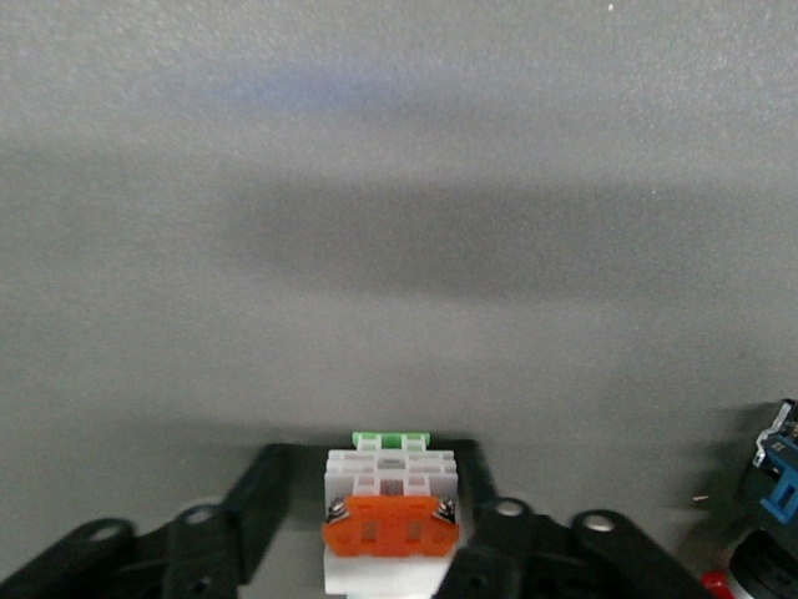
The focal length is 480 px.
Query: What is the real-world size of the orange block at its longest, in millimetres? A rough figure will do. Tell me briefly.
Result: 36 millimetres or so.
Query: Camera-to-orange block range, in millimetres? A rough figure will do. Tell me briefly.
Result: 126 millimetres from the camera.
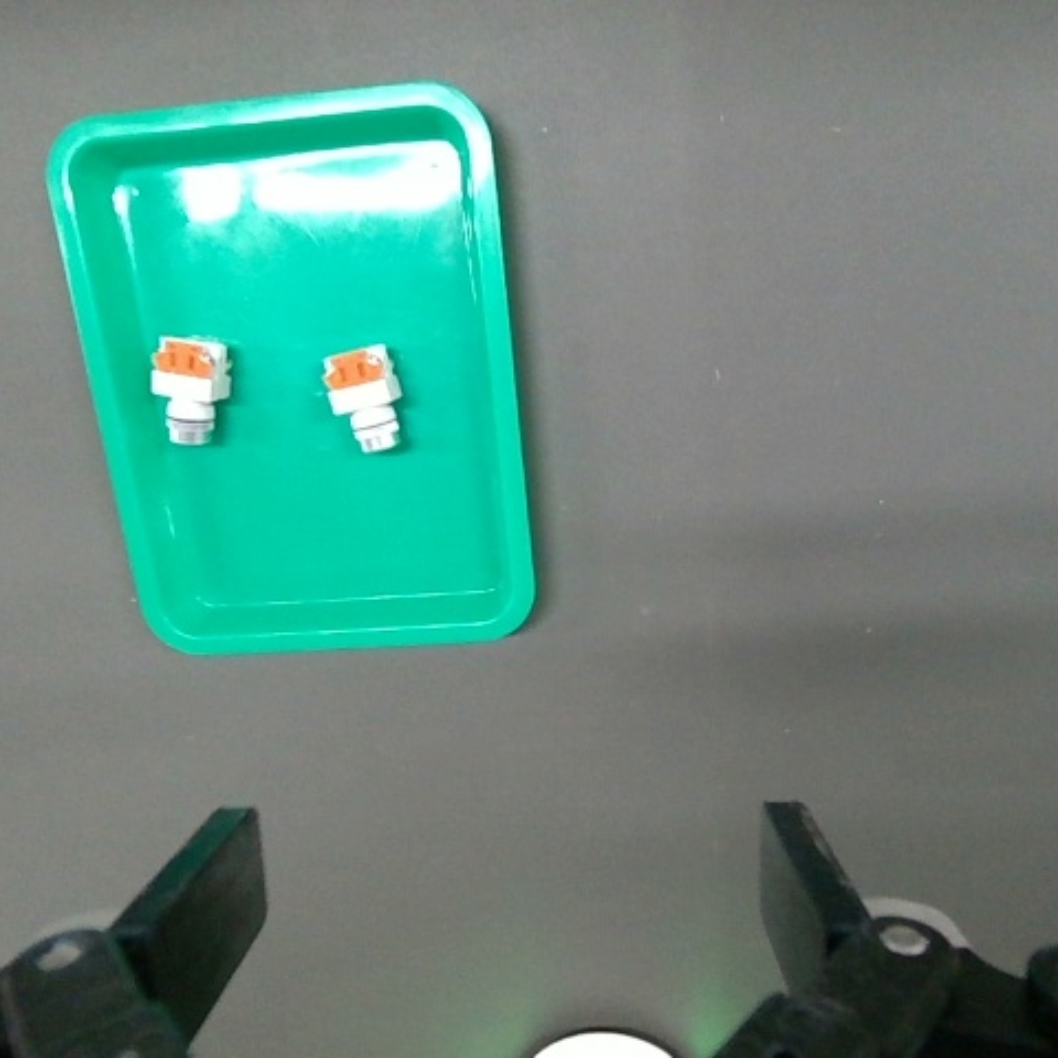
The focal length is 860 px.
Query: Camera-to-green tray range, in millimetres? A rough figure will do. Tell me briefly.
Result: 520 millimetres from the camera.
